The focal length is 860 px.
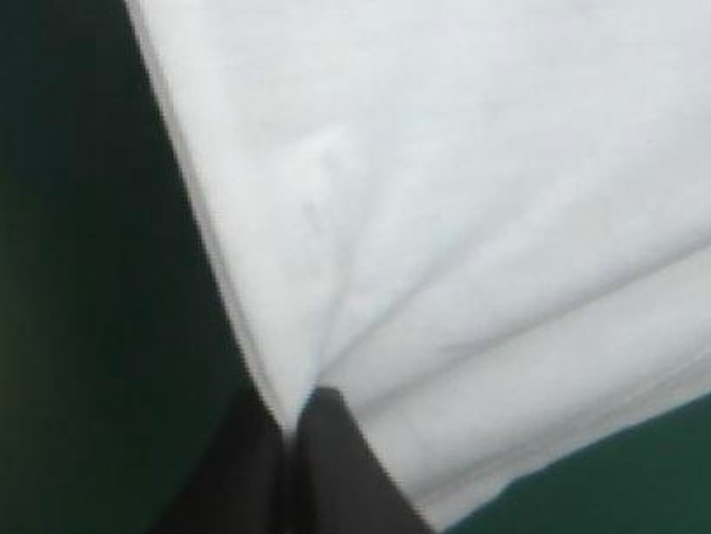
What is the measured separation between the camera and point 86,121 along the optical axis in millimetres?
183

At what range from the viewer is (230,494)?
88mm

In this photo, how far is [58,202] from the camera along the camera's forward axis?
0.610 feet

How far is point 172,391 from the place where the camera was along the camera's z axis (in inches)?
8.01

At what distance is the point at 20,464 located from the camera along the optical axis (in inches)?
8.00

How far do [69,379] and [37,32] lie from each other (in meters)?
0.08

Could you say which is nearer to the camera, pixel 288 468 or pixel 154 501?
pixel 288 468

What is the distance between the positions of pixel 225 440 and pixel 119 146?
10.4 cm

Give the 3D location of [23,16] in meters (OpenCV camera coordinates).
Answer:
(-0.069, -0.052, 0.175)

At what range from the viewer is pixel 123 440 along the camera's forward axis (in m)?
0.20

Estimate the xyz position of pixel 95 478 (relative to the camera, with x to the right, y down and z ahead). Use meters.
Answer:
(-0.062, 0.051, 0.207)

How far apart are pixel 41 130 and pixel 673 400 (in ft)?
0.54

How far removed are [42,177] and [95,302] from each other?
0.101 feet

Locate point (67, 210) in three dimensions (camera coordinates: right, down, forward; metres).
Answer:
(-0.064, -0.012, 0.187)

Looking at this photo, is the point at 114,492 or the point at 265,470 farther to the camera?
the point at 114,492

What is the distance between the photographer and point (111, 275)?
0.634 feet

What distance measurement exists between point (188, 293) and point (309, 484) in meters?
0.11

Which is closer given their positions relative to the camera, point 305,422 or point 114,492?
point 305,422

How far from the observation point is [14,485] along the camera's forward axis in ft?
0.67

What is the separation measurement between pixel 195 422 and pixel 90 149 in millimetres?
69

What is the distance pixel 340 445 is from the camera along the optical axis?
0.10m
